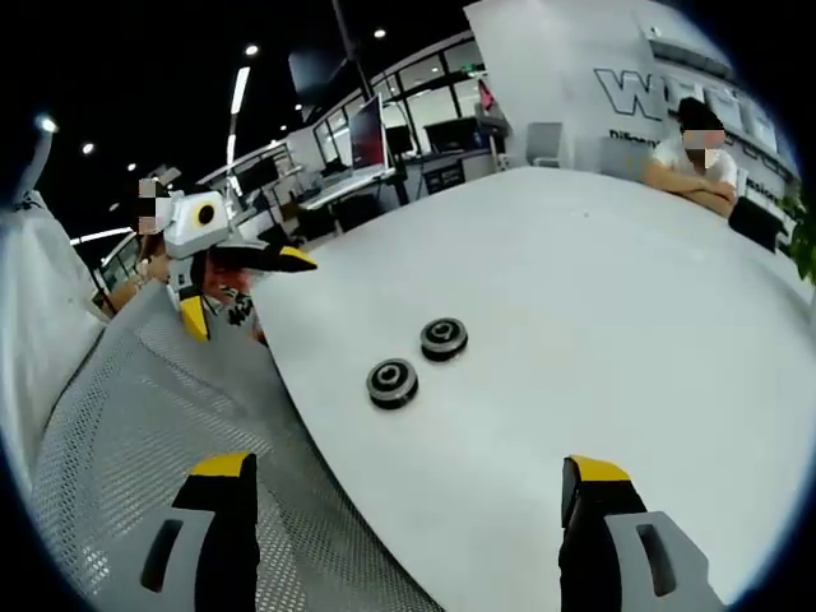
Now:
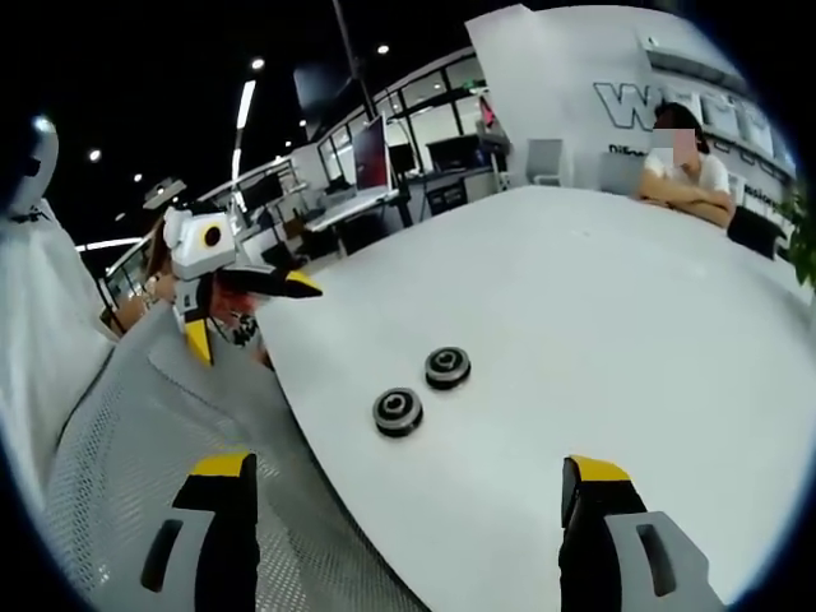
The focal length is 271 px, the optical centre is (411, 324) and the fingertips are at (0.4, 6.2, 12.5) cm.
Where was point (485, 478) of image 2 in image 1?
[482, 454]
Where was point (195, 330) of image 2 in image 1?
[191, 307]
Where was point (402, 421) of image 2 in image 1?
[396, 392]
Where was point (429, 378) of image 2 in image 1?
[424, 349]
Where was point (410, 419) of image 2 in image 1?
[404, 390]
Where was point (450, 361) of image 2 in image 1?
[447, 332]
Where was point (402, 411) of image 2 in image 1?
[396, 382]
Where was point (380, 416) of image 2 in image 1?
[374, 387]
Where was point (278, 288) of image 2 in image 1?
[272, 264]
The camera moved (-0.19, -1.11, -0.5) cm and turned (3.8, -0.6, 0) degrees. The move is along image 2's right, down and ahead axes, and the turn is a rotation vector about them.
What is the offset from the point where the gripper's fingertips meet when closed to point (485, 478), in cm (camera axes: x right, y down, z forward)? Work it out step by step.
Match in image 1: (482, 454)
Lens distortion: too large to triangulate
Depth by eye: about 16.4 cm
Right of the camera: about 5.2 cm
Down from the camera: about 10.9 cm
Offset = (right, down, depth) - fingertips = (5.2, 10.9, 16.4) - (0.4, 6.2, 12.5) = (4.8, 4.7, 3.9) cm
Would the fingertips close on that exact spot? no
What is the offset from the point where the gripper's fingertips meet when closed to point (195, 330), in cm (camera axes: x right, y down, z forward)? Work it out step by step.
Match in image 1: (191, 307)
Lens distortion: too large to triangulate
Depth by eye: about 21.0 cm
Right of the camera: about -21.8 cm
Down from the camera: about 0.6 cm
Offset = (right, down, depth) - fingertips = (-21.8, 0.6, 21.0) - (0.4, 6.2, 12.5) = (-22.2, -5.6, 8.5) cm
Would the fingertips close on that exact spot? no
